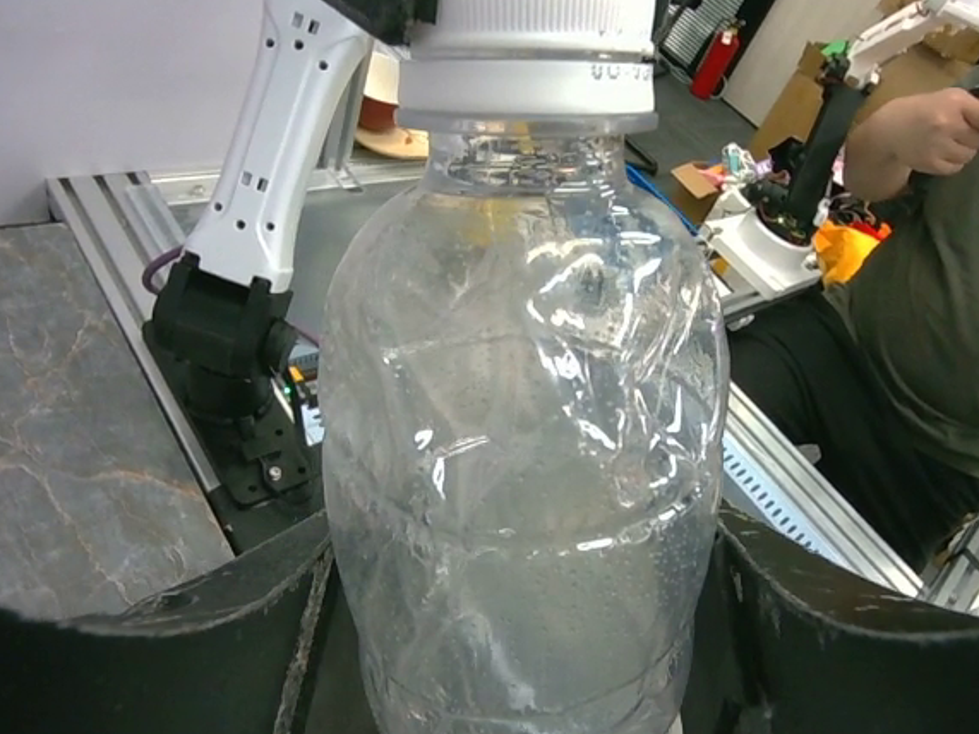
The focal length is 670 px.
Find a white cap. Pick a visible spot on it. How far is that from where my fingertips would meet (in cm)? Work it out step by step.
Where the fingertips would meet: at (534, 461), depth ~ 14.9 cm
White cap: at (528, 40), depth ~ 6.5 cm
Ahead = object depth - fingertip depth = 6.5 - 14.9 = -8.4 cm
Right of the fingertips ~ 0.0 cm
Down from the fingertips ~ -5.2 cm
Total distance = sqrt(ahead**2 + right**2 + down**2) = sqrt((-8.4)**2 + 0.0**2 + (-5.2)**2) = 9.9 cm
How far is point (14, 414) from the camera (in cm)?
48.9
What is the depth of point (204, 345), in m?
0.45
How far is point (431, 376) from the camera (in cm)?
7.1
